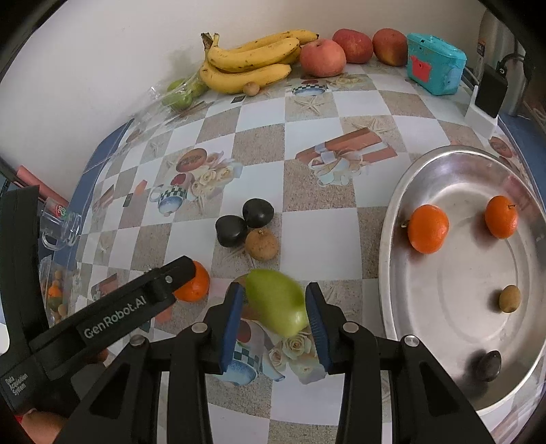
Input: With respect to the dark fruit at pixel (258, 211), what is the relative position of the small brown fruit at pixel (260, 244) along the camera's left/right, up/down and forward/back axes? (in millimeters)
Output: right: 2 mm / down: 26 mm / back: 14 mm
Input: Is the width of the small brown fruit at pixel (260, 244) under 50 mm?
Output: yes
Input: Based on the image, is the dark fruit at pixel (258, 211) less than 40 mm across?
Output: yes
